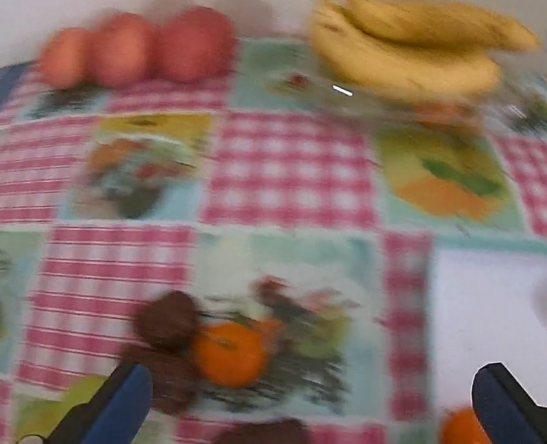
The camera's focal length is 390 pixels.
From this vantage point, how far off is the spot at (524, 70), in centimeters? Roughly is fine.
~37 cm
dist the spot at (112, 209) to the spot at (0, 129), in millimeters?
~216 mm
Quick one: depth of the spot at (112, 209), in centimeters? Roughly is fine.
~27 cm
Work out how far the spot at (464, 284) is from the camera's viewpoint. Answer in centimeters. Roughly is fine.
~23 cm
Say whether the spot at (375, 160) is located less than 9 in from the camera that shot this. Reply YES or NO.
NO
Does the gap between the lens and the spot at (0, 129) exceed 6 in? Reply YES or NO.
YES
